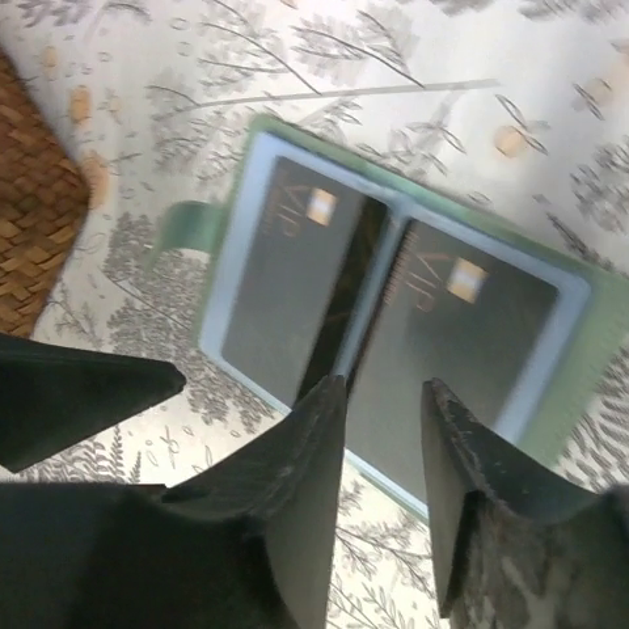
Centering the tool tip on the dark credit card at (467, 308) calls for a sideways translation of 26 mm to the right.
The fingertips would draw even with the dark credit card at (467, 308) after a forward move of 32 mm.
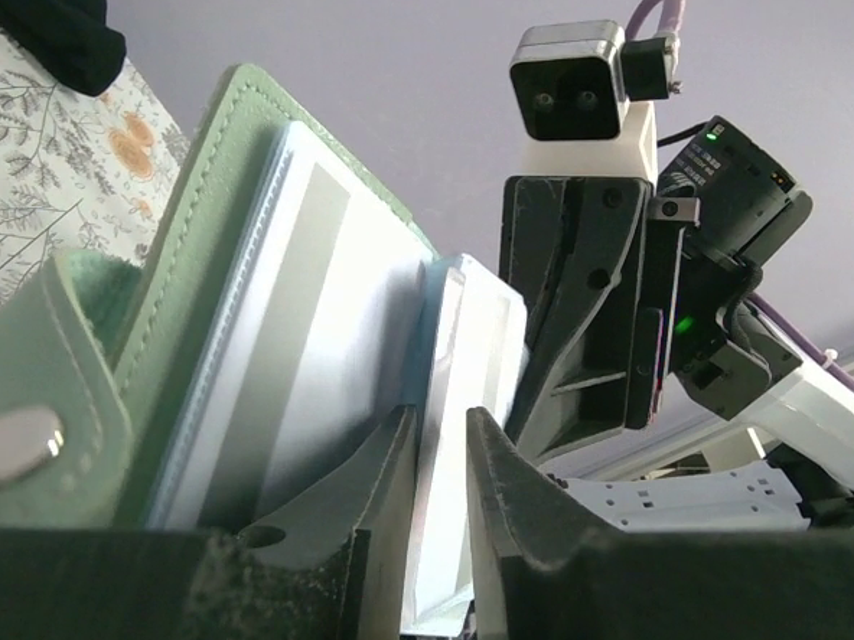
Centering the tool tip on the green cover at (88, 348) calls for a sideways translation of 47 mm to the left.
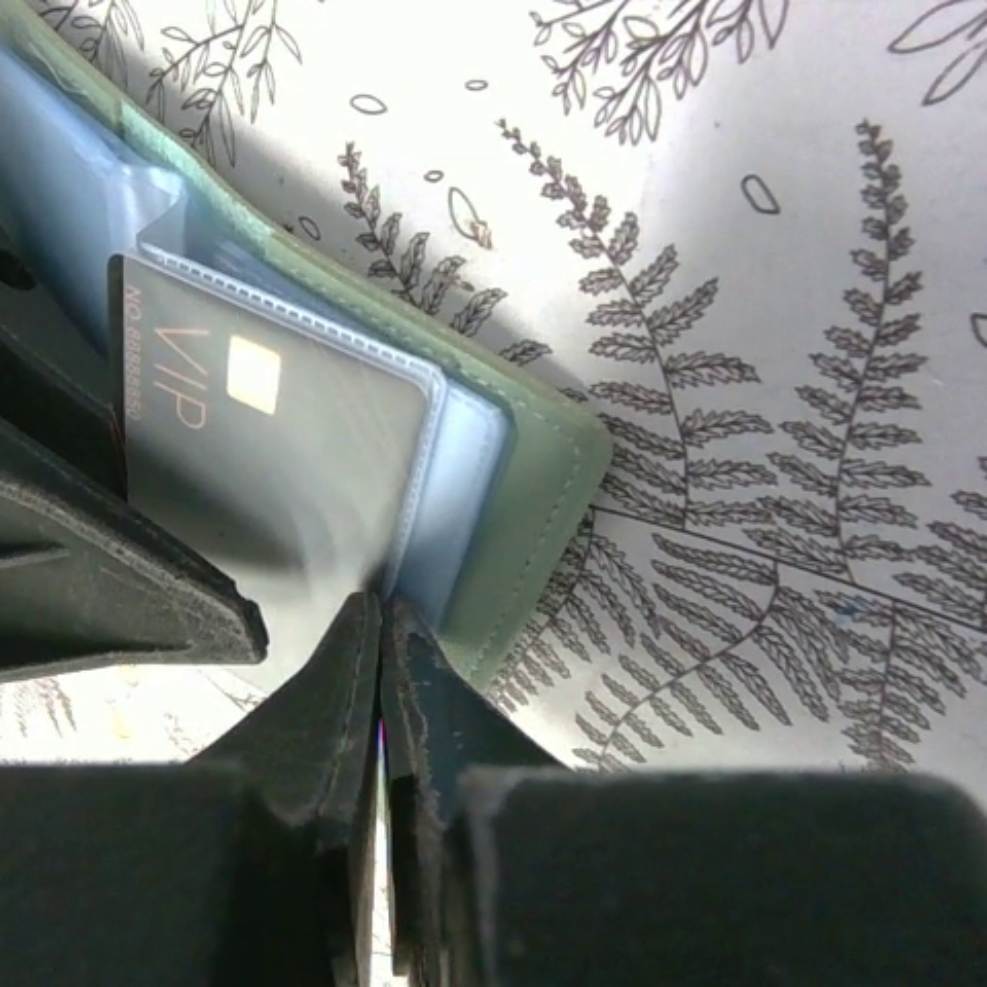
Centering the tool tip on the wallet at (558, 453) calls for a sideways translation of 23 mm to the right.
